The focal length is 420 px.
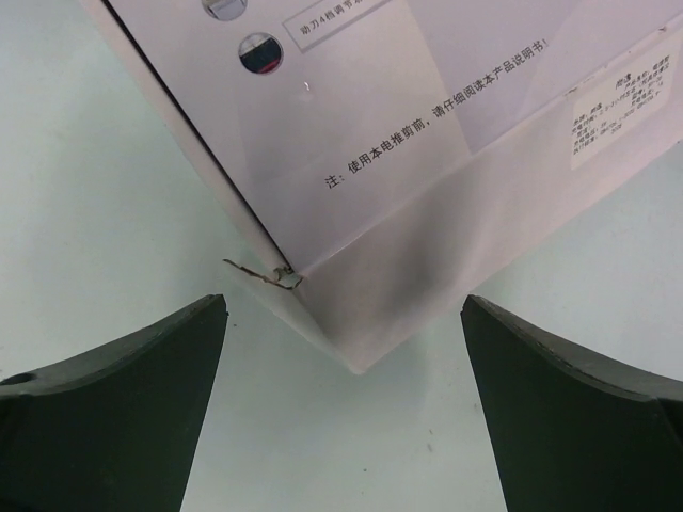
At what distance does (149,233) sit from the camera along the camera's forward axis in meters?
0.193

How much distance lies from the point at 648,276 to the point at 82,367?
25.0 cm

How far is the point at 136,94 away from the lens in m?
0.196

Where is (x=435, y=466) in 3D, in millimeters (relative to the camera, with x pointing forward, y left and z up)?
(200, -40, -100)

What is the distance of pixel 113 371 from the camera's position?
3.06 inches

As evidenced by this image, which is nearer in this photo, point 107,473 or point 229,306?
point 107,473

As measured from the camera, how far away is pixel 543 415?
89mm

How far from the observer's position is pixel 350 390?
0.198 m

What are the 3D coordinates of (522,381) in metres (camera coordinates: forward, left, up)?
(0.100, -0.041, -0.029)

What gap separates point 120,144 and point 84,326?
0.090 meters

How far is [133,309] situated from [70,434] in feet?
0.459

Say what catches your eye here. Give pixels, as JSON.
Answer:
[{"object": "small tear", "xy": [261, 275]}]

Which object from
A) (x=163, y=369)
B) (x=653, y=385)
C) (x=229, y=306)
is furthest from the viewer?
(x=229, y=306)

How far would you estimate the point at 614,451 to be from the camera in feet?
0.214

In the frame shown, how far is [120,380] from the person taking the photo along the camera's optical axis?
0.079m

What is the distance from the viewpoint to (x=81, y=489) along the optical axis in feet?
0.227

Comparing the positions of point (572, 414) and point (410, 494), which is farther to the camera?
point (410, 494)
